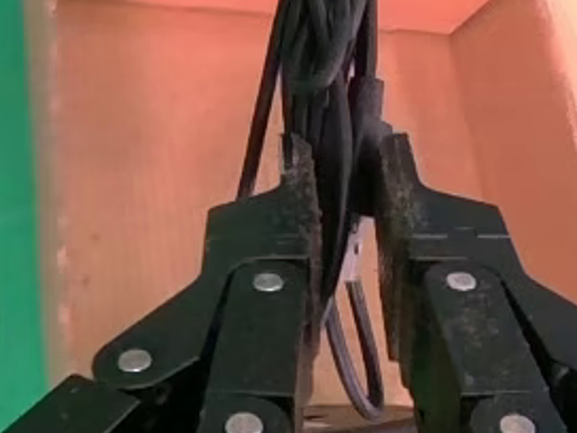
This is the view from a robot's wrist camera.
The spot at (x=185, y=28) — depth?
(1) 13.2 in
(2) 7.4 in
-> 1
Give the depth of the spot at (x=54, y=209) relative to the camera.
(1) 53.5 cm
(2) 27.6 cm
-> 2
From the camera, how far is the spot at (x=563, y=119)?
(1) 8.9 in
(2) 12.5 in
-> 2
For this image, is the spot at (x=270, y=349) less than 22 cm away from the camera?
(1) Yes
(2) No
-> 1
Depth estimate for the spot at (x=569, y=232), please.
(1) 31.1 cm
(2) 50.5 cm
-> 1
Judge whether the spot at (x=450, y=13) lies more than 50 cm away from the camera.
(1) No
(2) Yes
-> 1
